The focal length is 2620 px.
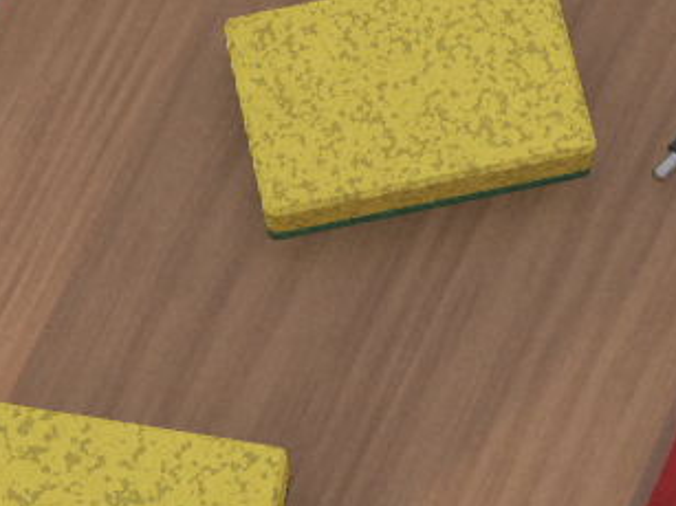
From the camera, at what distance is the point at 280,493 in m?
0.81

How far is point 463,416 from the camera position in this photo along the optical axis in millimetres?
841

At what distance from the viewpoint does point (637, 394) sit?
0.84 meters

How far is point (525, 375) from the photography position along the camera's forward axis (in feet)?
2.77

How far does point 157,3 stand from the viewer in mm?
892

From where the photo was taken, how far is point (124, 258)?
2.827 ft

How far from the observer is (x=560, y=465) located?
83.6cm
